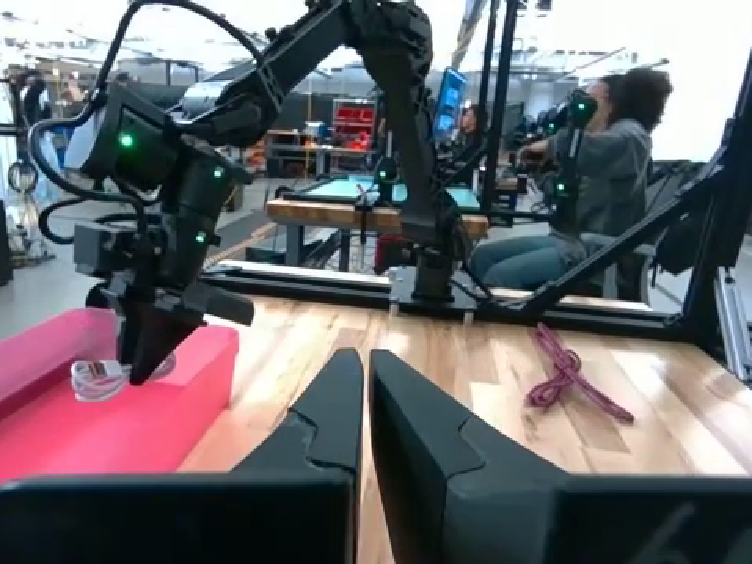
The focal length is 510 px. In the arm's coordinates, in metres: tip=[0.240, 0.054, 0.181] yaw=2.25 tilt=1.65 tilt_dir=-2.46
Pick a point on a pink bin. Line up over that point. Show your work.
Pink bin: at (14, 415)
Where the gripper would land: below the image
Gap right in the image ≈ -0.275 m
Gap up in the image ≈ 0.289 m
Image right, in the arm's axes = (cos(yaw), sin(yaw)) = (cos(2.25), sin(2.25)) = (-0.628, 0.778)
Image up, in the arm's axes = (-sin(yaw), cos(yaw)) = (-0.778, -0.628)
Move = gap right × image right + gap up × image up = -0.275 × (-0.628, 0.778) + 0.289 × (-0.778, -0.628) = (-0.052, -0.395) m
Goal = tip + move = (0.240, 0.054) + (-0.052, -0.395) = (0.188, -0.341) m
Distance to move = √((-0.052)² + (-0.395)²) = 0.398 m
Lined up before the move (within 0.02 m)? 0.398 ≥ 0.02, so no
